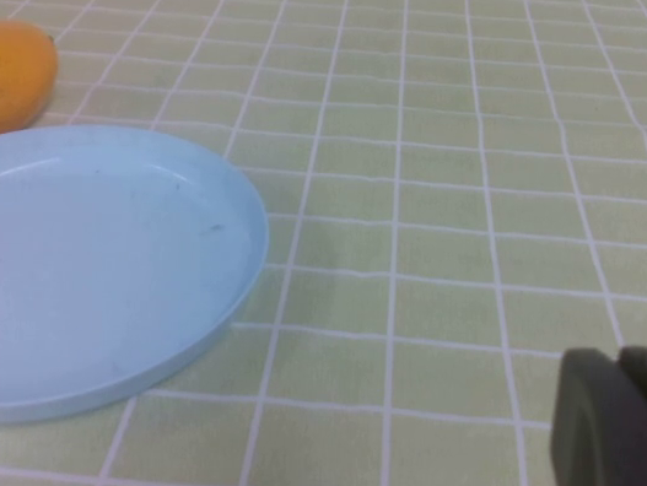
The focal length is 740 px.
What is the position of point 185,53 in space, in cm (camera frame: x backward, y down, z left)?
(-46.5, -11.8, 8.6)

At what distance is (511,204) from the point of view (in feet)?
1.183

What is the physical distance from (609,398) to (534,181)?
29.4cm

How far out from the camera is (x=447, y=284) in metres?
0.316

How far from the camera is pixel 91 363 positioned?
0.897 ft

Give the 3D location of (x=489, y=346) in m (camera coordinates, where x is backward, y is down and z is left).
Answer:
(-0.290, 0.041, -0.065)

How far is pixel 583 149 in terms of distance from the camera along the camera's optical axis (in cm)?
40.1

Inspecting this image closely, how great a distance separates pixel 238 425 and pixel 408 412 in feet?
0.198

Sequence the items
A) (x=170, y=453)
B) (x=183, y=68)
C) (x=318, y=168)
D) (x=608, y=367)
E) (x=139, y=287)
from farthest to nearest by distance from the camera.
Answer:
(x=183, y=68) → (x=318, y=168) → (x=139, y=287) → (x=170, y=453) → (x=608, y=367)

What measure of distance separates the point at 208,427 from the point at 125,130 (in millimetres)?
168

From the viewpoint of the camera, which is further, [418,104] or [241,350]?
[418,104]

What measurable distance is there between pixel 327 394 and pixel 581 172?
0.651ft

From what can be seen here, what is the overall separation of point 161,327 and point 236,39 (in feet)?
0.838

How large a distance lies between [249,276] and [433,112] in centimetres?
17.9

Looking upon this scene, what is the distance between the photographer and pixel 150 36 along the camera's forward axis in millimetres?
481

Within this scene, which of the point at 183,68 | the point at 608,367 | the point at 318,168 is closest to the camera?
the point at 608,367

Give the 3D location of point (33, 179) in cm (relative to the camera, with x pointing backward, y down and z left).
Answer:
(-35.5, -3.0, 13.7)

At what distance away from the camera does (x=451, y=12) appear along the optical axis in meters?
0.527

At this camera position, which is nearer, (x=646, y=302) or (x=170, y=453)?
(x=170, y=453)

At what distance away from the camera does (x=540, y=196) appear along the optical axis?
1.204ft

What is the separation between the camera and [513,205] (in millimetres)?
361

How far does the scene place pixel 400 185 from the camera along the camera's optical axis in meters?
0.369

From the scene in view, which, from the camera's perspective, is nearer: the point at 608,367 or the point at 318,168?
the point at 608,367
